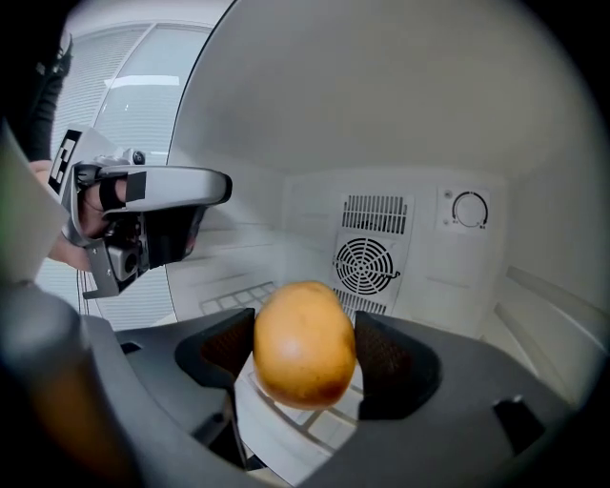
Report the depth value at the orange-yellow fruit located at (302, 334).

Roughly 6.4 centimetres.

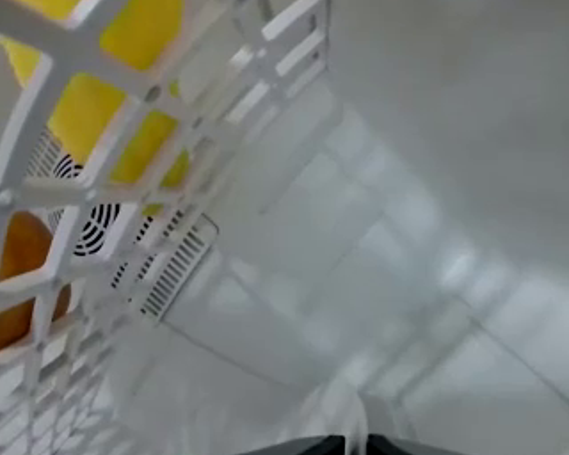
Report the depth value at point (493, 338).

Roughly 11.0 centimetres.

